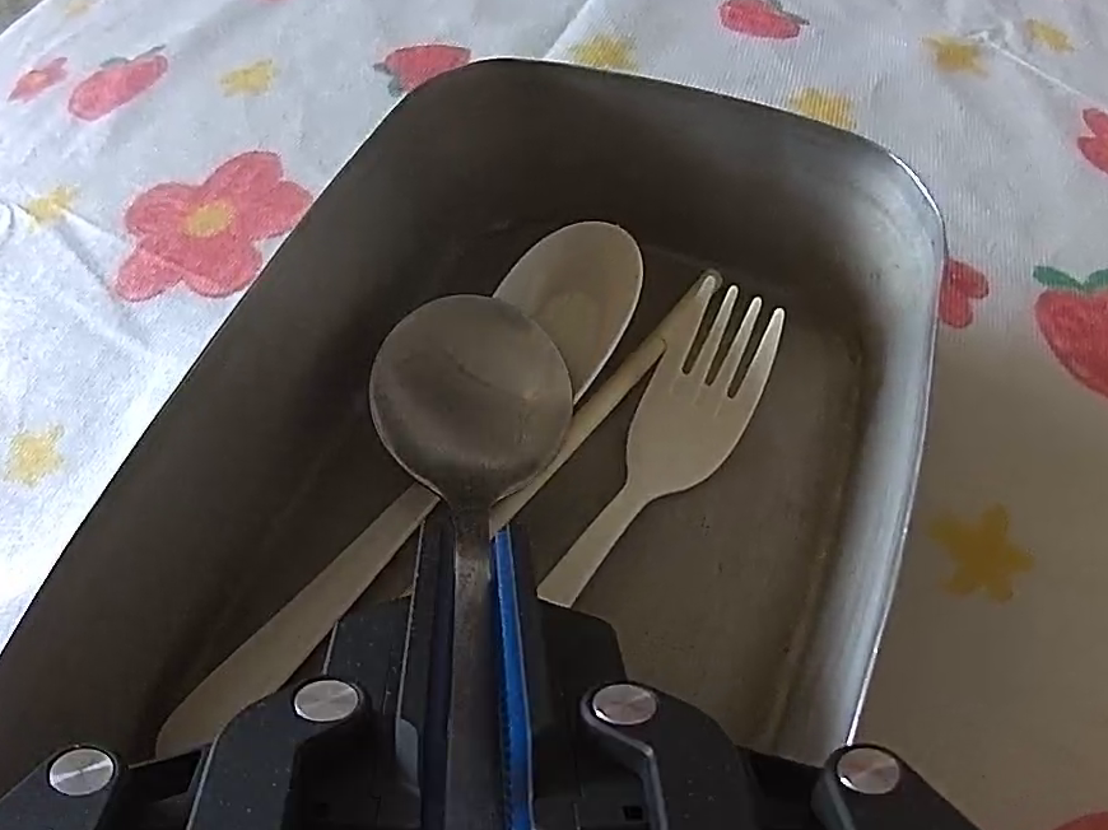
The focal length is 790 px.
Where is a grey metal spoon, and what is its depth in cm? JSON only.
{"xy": [471, 390], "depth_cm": 15.0}
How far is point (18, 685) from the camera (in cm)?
10.6
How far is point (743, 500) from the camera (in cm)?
16.3
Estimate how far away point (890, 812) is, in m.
0.058
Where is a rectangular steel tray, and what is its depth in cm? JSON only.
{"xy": [898, 517], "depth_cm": 10.5}
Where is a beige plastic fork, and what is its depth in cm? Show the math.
Position in the image: (688, 402)
Endpoints: (628, 436), (705, 478)
Span in pixels = √((705 - 628)² + (478 - 436)²) = 88 px
Physical span ≈ 1.9 cm
Depth = focal length × physical span / span in pixels = 790 × 1.9 / 88 = 17.1 cm
